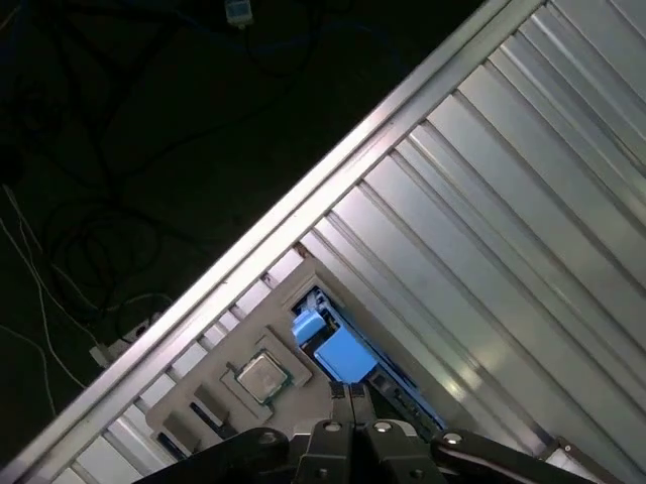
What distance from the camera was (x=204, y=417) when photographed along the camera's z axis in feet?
1.051

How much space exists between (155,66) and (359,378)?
4.031 ft

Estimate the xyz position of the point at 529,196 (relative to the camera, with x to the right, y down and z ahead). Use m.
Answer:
(0.188, -0.047, 0.362)

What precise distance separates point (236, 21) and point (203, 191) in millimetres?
507

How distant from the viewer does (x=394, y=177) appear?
0.358m

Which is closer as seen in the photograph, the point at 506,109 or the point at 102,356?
the point at 506,109

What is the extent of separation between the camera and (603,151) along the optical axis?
1.194ft

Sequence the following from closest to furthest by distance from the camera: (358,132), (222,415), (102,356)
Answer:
(222,415)
(358,132)
(102,356)

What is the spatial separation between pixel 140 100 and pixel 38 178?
37.7cm

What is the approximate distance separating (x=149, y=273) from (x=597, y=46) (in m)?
1.140

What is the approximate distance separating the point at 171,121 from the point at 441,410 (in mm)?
1100

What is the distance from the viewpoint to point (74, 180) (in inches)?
45.46

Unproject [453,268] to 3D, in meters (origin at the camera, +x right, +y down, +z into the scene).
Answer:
(0.118, 0.019, 0.361)

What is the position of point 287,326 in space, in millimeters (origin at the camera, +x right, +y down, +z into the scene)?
(-31, 69, 347)

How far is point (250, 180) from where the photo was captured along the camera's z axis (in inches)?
46.12

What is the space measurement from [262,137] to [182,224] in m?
0.348

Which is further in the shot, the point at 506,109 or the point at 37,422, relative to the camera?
the point at 37,422

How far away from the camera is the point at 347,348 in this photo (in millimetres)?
199

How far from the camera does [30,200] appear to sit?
1.157 metres

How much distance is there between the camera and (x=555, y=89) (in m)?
0.362

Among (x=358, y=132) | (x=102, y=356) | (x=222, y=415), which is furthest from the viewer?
(x=102, y=356)

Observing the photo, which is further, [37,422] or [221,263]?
[37,422]

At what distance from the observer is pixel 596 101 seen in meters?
0.364
